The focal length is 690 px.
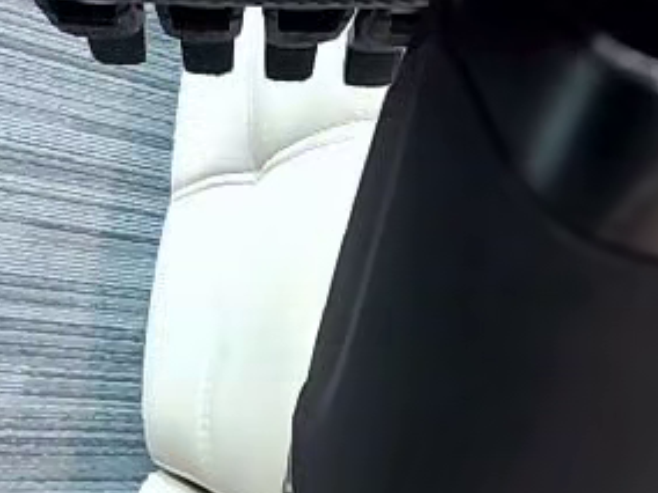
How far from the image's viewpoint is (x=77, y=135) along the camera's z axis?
61.8 centimetres

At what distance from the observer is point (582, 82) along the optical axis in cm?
4.8

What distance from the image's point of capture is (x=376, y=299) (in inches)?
2.51

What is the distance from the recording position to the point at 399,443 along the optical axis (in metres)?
0.065

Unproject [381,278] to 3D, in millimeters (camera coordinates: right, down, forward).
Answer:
(5, 3, 63)

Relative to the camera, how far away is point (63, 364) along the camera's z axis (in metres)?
0.622

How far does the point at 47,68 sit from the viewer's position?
23.67 inches

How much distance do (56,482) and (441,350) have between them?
647 millimetres

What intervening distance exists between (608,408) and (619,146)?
0.064 feet

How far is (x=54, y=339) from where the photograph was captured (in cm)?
61.6

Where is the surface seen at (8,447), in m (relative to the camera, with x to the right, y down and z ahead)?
(-0.277, 0.173, 0.598)

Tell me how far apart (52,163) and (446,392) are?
612 mm

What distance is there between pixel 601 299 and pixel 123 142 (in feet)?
2.099

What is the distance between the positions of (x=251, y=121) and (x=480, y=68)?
0.456m

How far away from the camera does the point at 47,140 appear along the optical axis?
0.604 metres

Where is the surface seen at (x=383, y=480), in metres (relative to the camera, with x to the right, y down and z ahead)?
(0.005, 0.021, 0.067)

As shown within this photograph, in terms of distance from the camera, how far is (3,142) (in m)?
0.582
